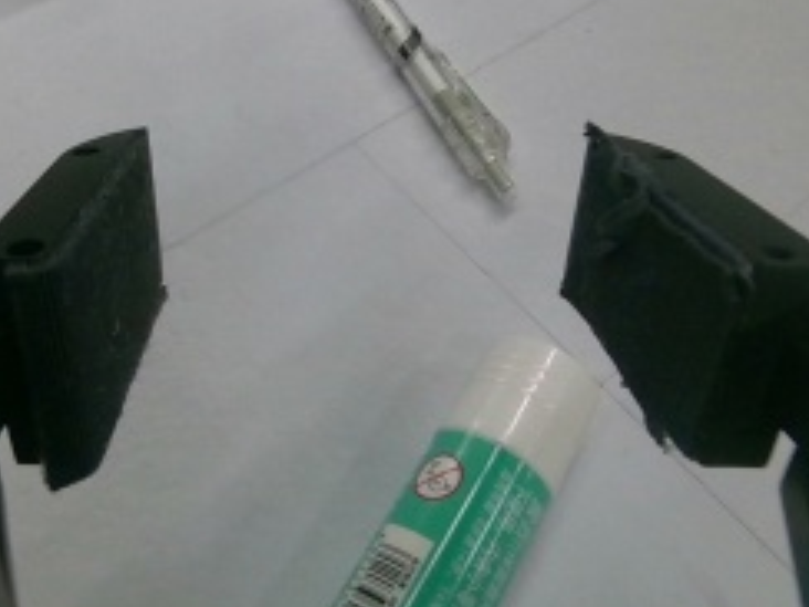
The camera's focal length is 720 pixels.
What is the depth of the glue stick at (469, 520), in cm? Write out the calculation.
True size ~ 2.3 cm
Endpoints: (408, 483), (522, 552)
Size in the image = sqrt((522 - 408)**2 + (552 - 483)**2) = 133 px
Depth = focal length * true size / size in the image = 720 * 2.3 / 133 = 12.5 cm
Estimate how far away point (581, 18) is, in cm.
23.9
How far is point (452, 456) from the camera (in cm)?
13.4
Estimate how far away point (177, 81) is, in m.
0.216
